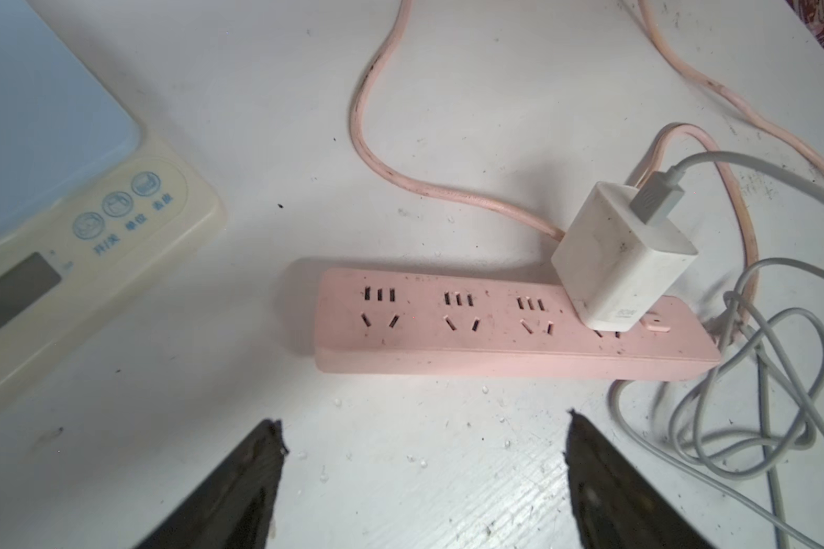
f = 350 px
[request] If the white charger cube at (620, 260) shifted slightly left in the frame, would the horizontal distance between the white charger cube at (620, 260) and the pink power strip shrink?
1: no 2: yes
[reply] 2
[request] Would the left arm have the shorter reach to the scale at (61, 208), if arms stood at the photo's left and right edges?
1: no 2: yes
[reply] 2
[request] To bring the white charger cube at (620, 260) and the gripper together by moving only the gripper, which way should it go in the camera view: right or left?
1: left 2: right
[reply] 2
